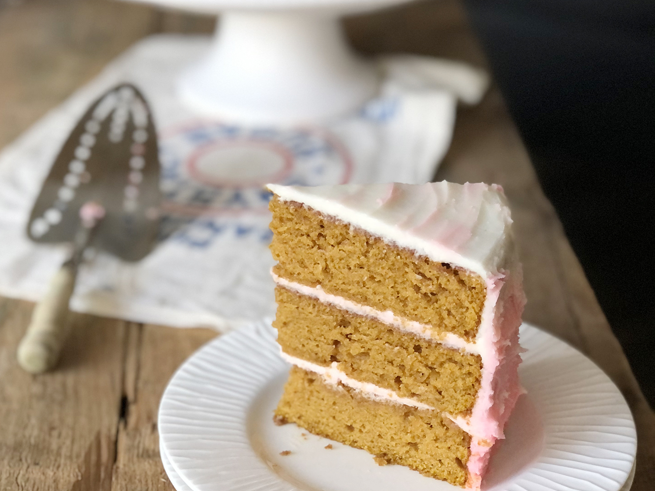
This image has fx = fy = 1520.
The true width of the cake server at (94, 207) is 7.0 centimeters.
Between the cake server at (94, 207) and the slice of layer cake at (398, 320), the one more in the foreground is the slice of layer cake.
